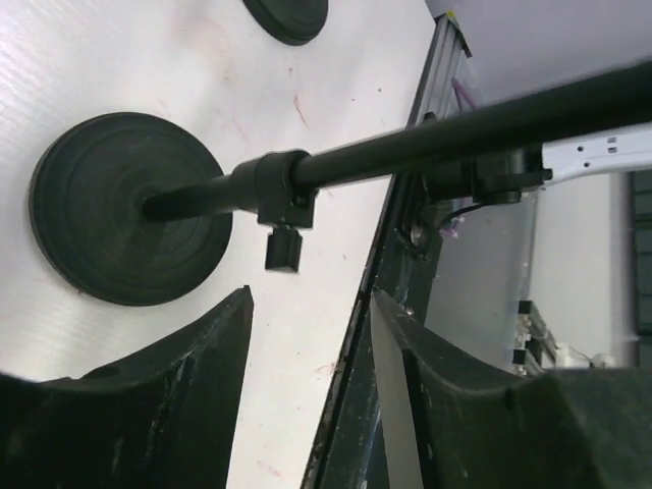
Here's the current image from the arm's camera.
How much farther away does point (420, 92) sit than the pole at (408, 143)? 461 mm
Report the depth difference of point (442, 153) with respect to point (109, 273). -123 mm
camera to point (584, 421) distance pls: 31 mm
